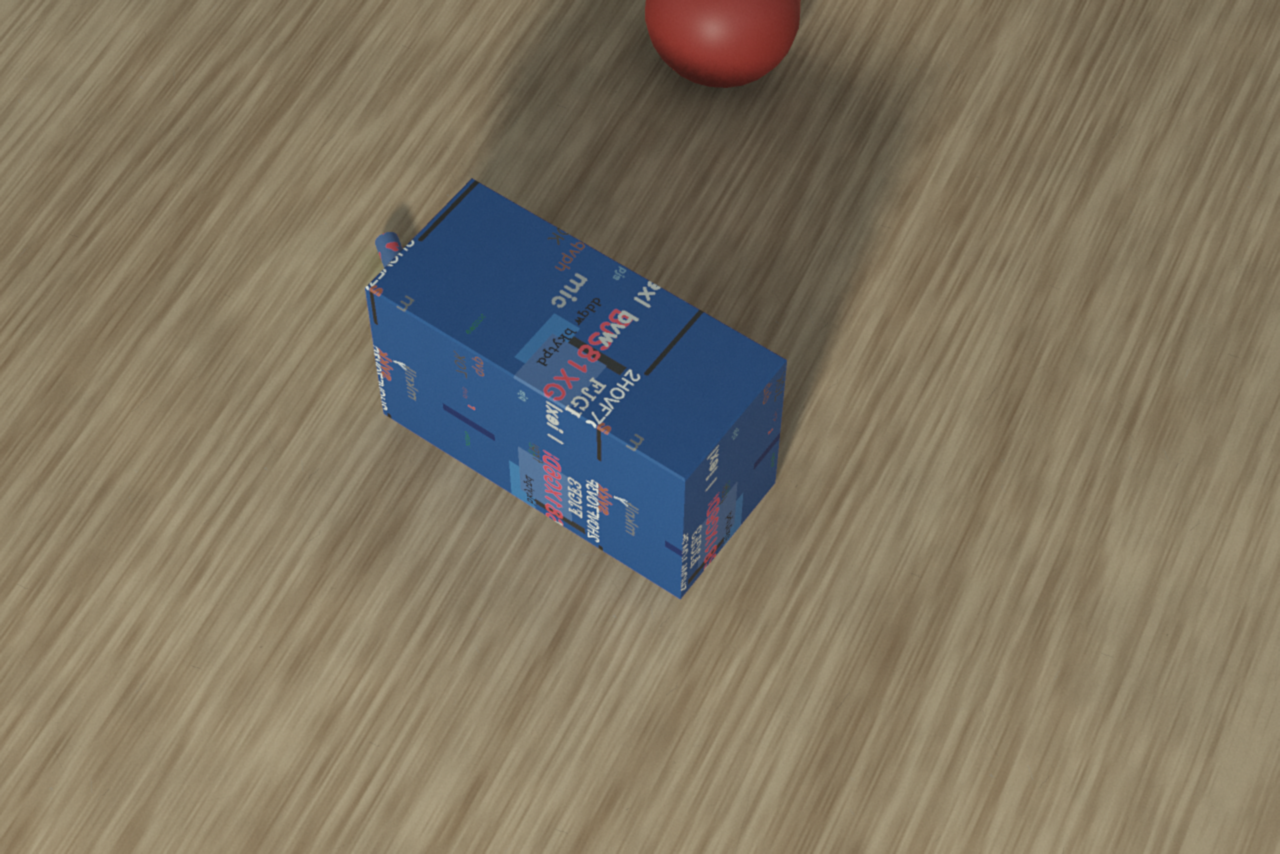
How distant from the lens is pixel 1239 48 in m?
1.122

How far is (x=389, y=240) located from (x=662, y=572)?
0.663 feet

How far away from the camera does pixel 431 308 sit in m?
0.928

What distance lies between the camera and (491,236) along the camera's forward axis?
947 millimetres

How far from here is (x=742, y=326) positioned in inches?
40.68

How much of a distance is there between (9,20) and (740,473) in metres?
0.432

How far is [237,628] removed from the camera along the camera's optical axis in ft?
3.123

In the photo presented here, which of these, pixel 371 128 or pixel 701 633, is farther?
pixel 371 128

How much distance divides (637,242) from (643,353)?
15.0cm

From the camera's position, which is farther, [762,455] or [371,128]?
[371,128]

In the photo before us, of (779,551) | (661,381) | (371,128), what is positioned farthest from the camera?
(371,128)

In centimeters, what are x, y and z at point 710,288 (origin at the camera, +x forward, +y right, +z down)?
(104.4, 3.0, -5.9)

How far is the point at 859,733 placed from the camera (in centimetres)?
92.8

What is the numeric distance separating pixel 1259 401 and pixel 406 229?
37.0cm

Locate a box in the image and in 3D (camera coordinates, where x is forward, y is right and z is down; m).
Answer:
(577, 385), at (0.909, -0.023, -0.015)

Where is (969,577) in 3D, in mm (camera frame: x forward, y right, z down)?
(966, 131, 60)

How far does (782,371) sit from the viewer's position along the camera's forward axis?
91.9 cm

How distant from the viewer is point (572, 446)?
92.2 cm
